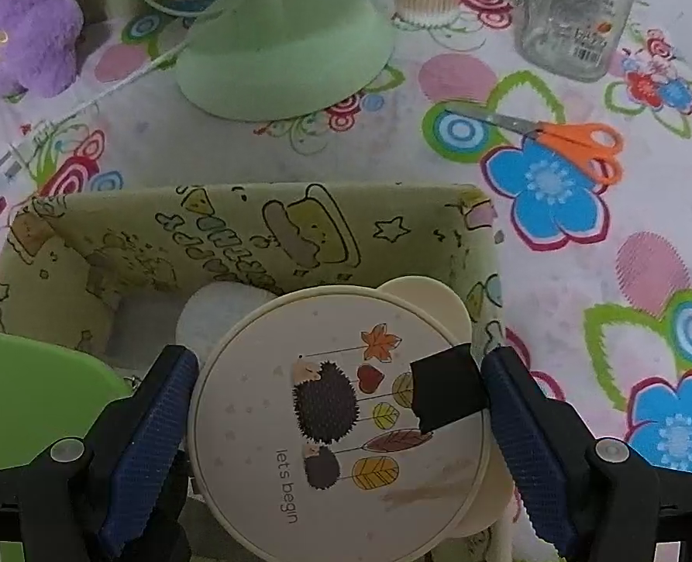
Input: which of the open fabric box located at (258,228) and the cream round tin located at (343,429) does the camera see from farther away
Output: The open fabric box is more distant.
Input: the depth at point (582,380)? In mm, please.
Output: 223mm or so.
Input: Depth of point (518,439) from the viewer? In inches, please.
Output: Looks like 3.6in.
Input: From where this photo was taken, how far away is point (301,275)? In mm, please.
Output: 209mm from the camera.
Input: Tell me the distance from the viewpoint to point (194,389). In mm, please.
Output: It's 114mm away.
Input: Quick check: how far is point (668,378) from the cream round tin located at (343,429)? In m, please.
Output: It comes to 0.208m.
